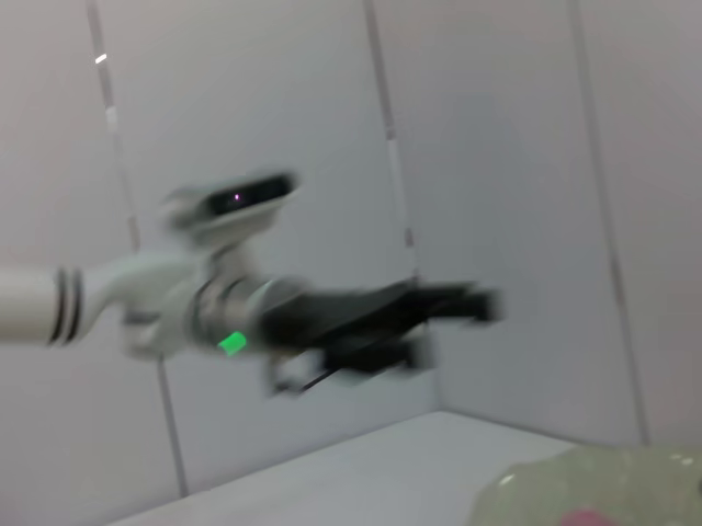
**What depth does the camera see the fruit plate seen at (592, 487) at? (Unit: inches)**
22.7

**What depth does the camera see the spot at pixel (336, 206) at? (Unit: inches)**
39.0

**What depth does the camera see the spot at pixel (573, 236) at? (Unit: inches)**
29.4

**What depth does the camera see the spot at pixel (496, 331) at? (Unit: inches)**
35.4

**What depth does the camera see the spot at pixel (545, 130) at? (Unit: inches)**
29.7

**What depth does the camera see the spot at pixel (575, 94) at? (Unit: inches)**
27.9

